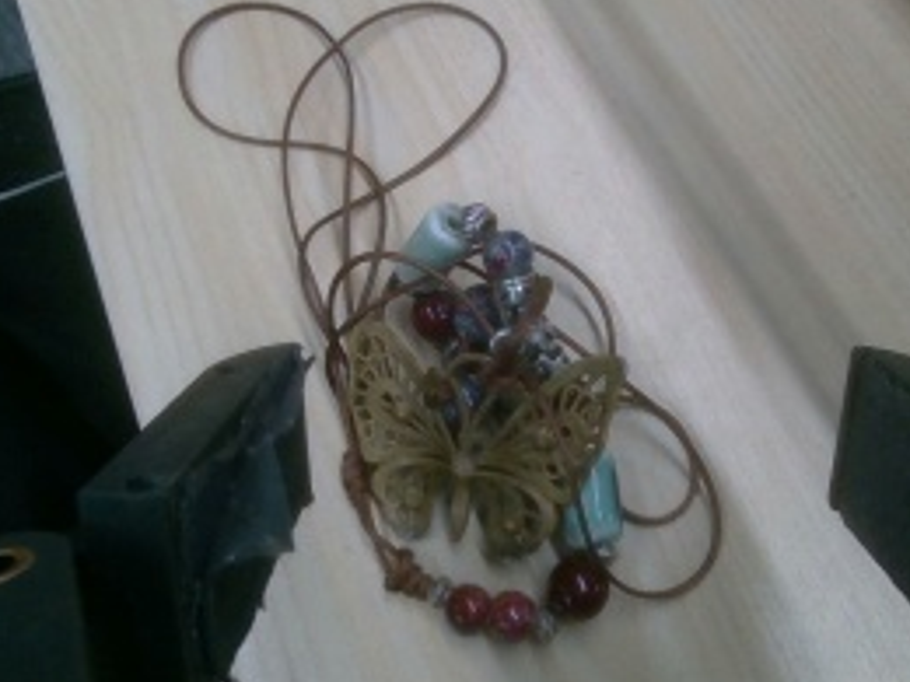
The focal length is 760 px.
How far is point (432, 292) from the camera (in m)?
0.133
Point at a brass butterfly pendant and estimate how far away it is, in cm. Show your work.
Position in the image: (502, 456)
Opposite edges: (356, 425), (588, 462)
Size in pixels = √((588 - 356)² + (462 - 425)²) = 235 px
True size ≈ 4.0 cm
Depth = focal length · true size / size in pixels = 760 · 4.0 / 235 = 12.9 cm
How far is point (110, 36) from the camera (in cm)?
16.8
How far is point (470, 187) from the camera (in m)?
0.151
